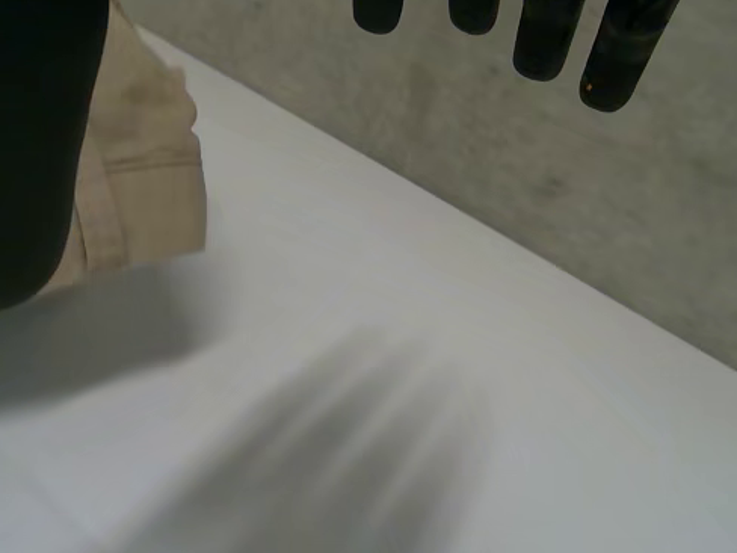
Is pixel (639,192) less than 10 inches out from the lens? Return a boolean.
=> false
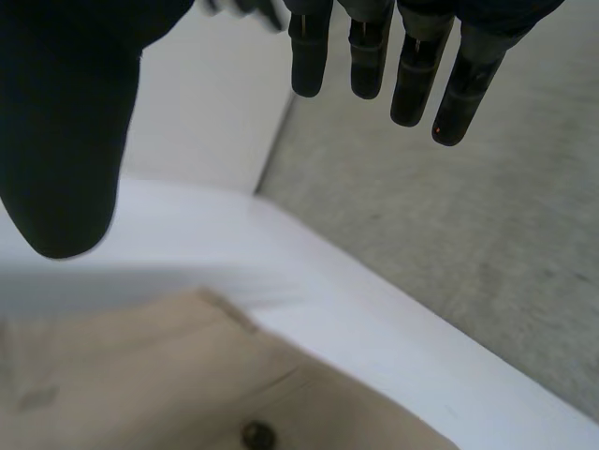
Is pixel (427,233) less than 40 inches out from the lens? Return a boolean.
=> true
